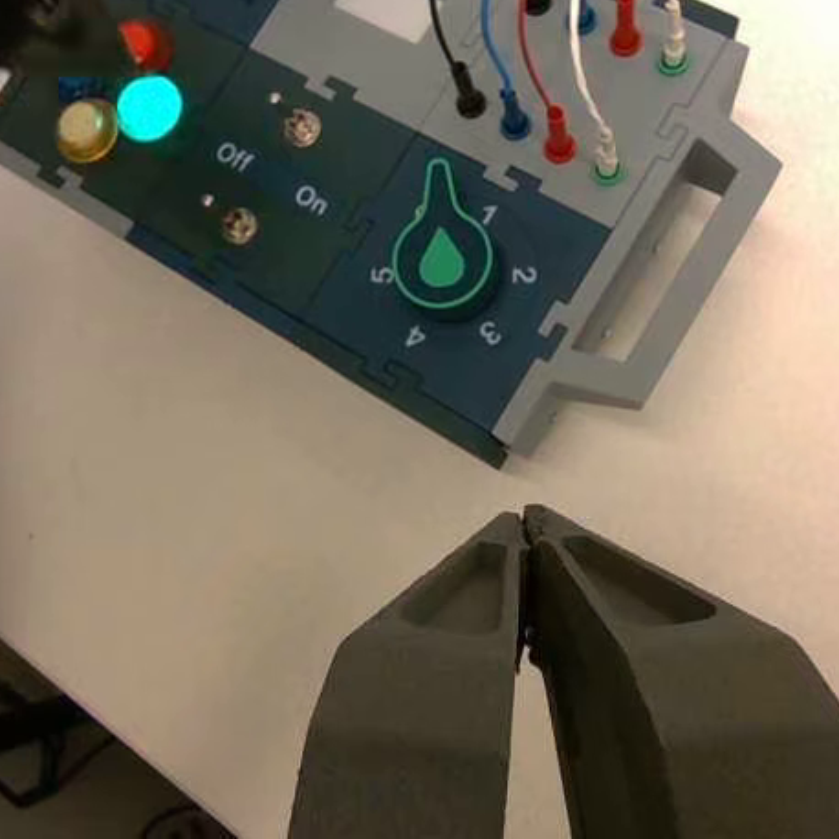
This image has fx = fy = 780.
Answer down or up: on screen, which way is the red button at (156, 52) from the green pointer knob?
up
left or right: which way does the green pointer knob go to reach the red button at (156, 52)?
left
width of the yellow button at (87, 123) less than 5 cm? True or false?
true
